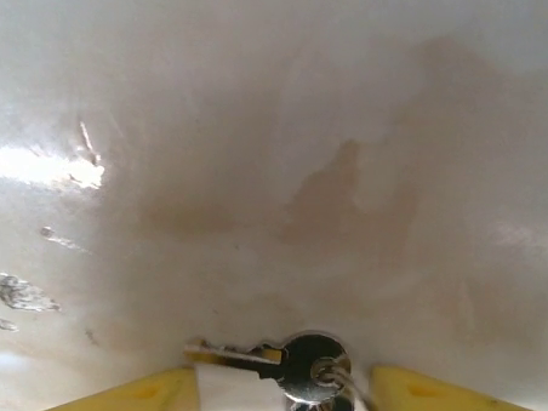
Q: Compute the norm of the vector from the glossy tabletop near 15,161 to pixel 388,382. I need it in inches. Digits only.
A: 2.7
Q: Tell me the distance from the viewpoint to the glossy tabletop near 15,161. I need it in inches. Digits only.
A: 2.8
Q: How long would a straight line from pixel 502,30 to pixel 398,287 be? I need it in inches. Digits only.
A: 1.7
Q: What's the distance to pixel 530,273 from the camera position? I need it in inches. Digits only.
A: 3.1
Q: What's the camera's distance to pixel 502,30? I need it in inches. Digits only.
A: 2.4
